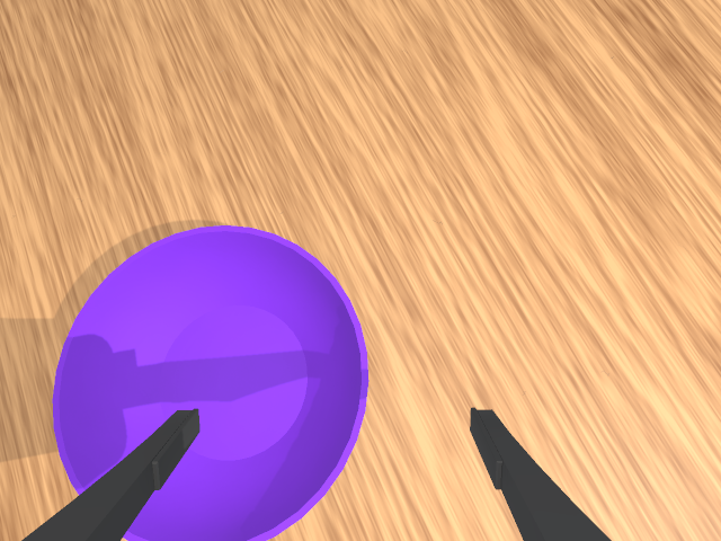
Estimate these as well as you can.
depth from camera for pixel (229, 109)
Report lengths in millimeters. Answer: 288 millimeters
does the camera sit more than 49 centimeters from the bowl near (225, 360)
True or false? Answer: False
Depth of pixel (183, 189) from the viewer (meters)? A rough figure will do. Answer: 0.28 meters
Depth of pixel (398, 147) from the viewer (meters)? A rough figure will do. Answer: 0.27 meters
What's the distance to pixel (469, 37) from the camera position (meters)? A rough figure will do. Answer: 0.29 meters
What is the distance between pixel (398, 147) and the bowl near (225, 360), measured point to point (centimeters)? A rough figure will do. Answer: 15 centimeters
